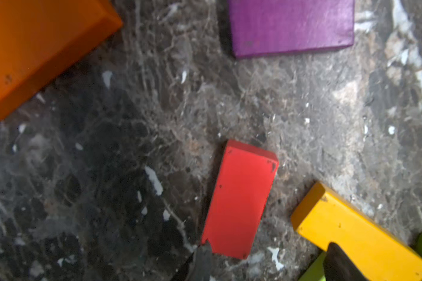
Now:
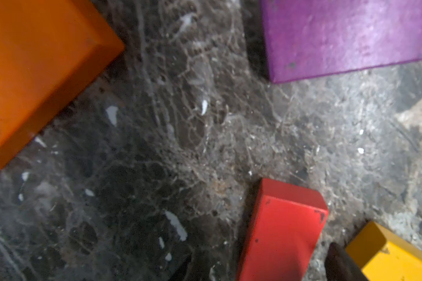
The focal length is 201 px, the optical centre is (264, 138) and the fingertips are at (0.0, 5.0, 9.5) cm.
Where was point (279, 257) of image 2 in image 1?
[239, 203]
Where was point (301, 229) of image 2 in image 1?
[256, 177]
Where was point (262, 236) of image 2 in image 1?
[225, 182]
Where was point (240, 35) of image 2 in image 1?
[214, 23]
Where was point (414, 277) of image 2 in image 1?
[348, 224]
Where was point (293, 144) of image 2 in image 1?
[254, 112]
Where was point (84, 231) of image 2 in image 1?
[69, 183]
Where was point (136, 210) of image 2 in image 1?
[119, 165]
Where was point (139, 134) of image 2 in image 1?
[128, 96]
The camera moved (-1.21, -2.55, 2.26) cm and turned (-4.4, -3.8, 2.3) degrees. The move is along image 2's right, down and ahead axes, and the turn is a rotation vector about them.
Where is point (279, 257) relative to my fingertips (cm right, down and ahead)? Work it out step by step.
Same point in image 1: (239, 203)
Lens distortion: small
With the camera's turn undone = (239, 203) rotated by (4.4, 3.8, -2.3) degrees = (255, 187)
Shift in y = 187 - 257 = -70 px
Pixels from centre = 187 - 138 = 49 px
Depth = (focal length * move down - pixels from centre * move ahead) / shift = (201 * (-2.55) - 49 * 2.26) / (-70) = (-512.55 - 110.74) / (-70) = -623.29 / (-70) = 8.9 cm
Right of the camera ~ 0.7 cm
Down from the camera ~ 4.9 cm
Offset = (right, down, depth) - fingertips = (0.7, 4.9, 8.9) - (0.0, 5.0, 9.5) = (0.7, -0.1, -0.6) cm
If I closed now, would that point be between the fingertips? yes
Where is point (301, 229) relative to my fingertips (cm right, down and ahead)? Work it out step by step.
Same point in image 1: (256, 177)
Lens distortion: small
With the camera's turn undone = (256, 177) rotated by (4.4, 3.8, -2.3) degrees = (271, 161)
Shift in y = 161 - 229 = -68 px
Pixels from centre = 161 - 138 = 23 px
Depth = (focal length * move down - pixels from centre * move ahead) / shift = (201 * (-2.55) - 23 * 2.26) / (-68) = (-512.55 - 51.98) / (-68) = -564.53 / (-68) = 8.3 cm
Right of the camera ~ 1.5 cm
Down from the camera ~ 3.5 cm
Offset = (right, down, depth) - fingertips = (1.5, 3.5, 8.3) - (0.0, 5.0, 9.5) = (1.5, -1.5, -1.2) cm
If I closed now, would that point be between the fingertips? no
